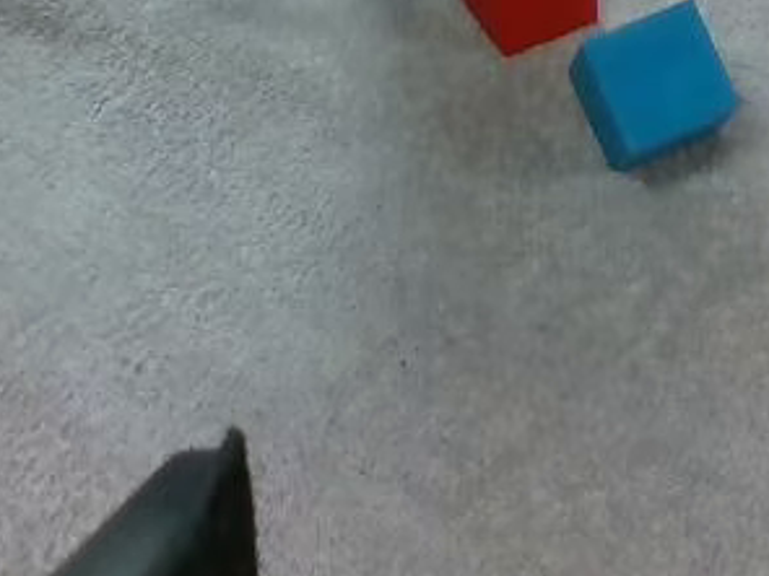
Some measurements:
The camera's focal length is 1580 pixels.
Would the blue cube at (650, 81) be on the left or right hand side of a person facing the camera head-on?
left
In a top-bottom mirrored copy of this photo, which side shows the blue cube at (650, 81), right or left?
right
